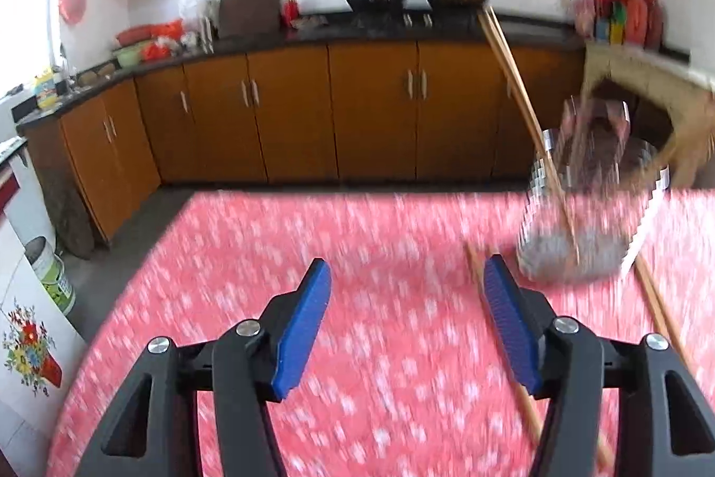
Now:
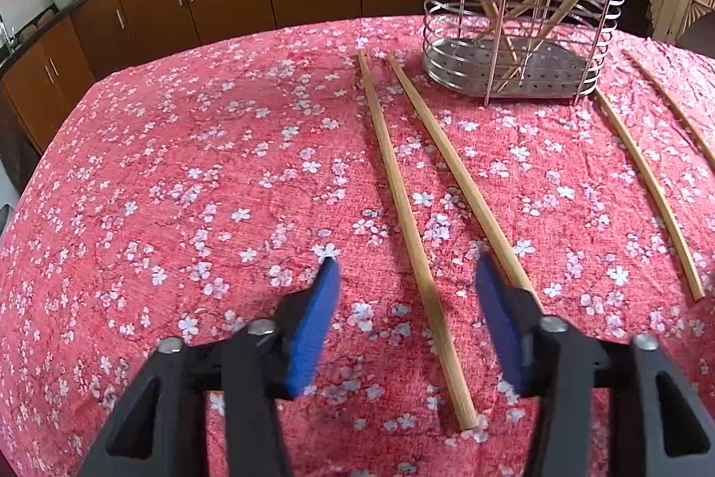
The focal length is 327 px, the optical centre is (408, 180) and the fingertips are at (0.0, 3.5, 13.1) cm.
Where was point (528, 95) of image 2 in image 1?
[585, 273]
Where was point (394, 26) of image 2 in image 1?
[486, 212]
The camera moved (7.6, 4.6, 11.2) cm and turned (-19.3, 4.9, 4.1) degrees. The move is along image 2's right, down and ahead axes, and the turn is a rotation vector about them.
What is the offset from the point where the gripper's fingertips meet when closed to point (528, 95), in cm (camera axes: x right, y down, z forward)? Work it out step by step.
Match in image 1: (585, 273)
Lens distortion: too large to triangulate
Depth ≈ 21.4 cm
Right of the camera ≈ 8.5 cm
Down from the camera ≈ -6.0 cm
Offset = (right, down, depth) − fingertips = (8.5, -6.0, 21.4) − (0.0, 3.5, 13.1) = (8.5, -9.5, 8.3) cm
Between the fingers? no
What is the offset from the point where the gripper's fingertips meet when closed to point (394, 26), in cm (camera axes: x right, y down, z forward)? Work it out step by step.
Match in image 1: (486, 212)
Lens distortion: too large to triangulate
Depth ≈ 29.8 cm
Right of the camera ≈ -1.4 cm
Down from the camera ≈ -15.3 cm
Offset = (right, down, depth) − fingertips = (-1.4, -15.3, 29.8) − (0.0, 3.5, 13.1) = (-1.4, -18.8, 16.7) cm
Between the fingers? no
